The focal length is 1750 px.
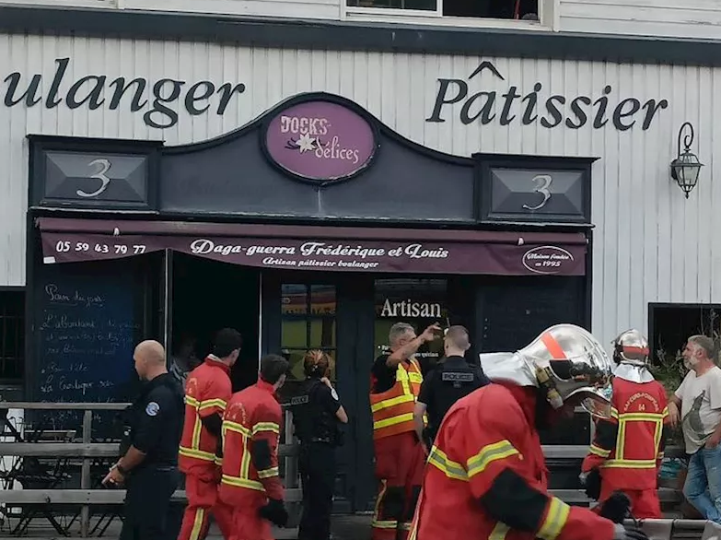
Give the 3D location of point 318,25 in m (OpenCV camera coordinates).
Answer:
(-0.40, -2.32, 16.62)

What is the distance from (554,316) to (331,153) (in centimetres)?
274

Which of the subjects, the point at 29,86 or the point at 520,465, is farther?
the point at 29,86

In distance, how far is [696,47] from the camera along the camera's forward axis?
17646 millimetres

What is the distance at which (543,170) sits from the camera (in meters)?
17.2

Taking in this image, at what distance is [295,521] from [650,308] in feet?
16.7

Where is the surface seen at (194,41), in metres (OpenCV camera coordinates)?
(-1.55, -2.13, 16.37)

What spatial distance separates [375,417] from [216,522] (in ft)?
7.57

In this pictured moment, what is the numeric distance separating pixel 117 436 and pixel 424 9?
5505mm

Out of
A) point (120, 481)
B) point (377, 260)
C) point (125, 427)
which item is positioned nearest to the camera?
point (120, 481)

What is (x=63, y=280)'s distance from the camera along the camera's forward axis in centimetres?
1589

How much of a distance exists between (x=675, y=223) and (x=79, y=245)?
597 centimetres

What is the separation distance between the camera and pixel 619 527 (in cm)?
580

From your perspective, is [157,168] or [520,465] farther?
[157,168]

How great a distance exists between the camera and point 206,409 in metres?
12.4

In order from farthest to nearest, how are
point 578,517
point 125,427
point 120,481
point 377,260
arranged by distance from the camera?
point 377,260
point 125,427
point 120,481
point 578,517

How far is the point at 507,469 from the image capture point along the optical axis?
5767 millimetres

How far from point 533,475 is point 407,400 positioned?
8252mm

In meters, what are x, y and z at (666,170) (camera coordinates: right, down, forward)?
(3.05, -0.99, 17.57)

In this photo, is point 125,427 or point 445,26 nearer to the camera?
point 125,427

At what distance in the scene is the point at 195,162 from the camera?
53.3ft

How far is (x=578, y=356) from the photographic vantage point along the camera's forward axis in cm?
603

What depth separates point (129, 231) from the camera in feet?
51.7
